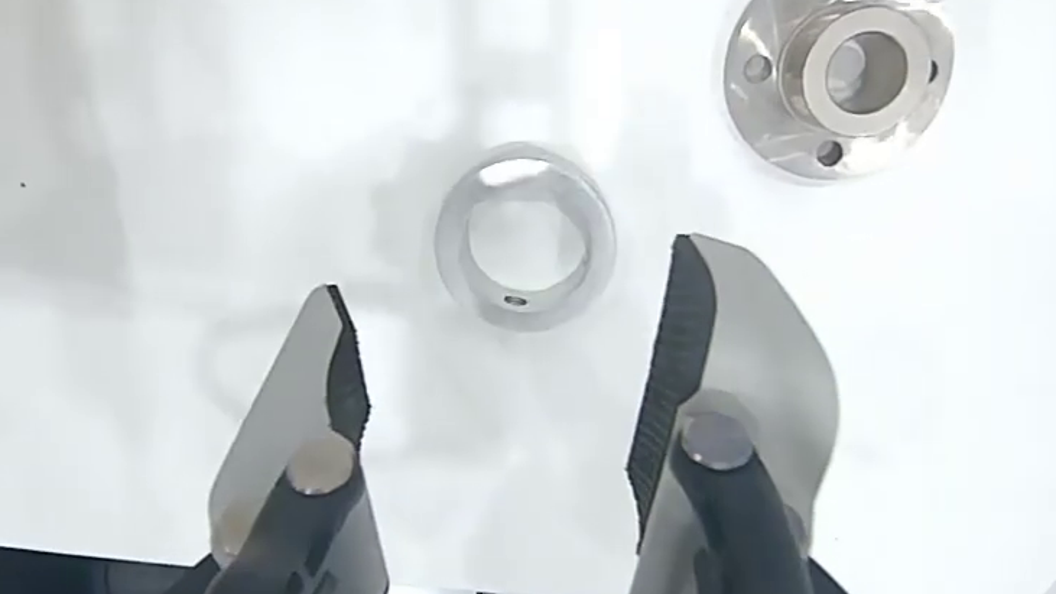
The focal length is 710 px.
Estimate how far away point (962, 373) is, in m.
0.21
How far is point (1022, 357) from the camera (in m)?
0.21
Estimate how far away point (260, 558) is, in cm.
7.6
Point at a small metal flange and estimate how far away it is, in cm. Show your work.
Pixel: (844, 52)
Edge pixels: (727, 103), (949, 29)
Apparent span = sqrt((949 - 727)**2 + (103 - 29)**2) = 234 px
Physical span ~ 5.9 cm
Distance from the camera = focal length * physical span / apparent span = 710 * 5.9 / 234 = 17.9 cm
